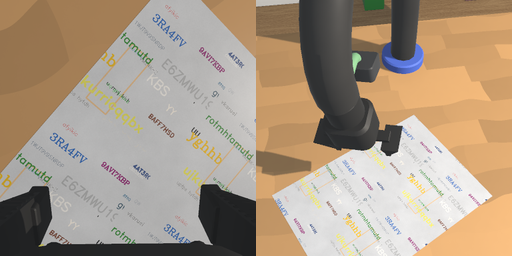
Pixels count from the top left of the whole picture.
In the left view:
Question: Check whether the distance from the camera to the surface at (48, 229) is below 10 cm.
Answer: No.

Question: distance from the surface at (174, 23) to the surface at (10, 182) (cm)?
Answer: 18.7 cm.

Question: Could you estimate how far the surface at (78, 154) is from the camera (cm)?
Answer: 19.5 cm.

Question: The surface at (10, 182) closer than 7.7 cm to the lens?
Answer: No.

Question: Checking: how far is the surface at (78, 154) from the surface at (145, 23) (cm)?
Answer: 12.1 cm.

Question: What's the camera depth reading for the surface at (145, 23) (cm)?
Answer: 19.4 cm.

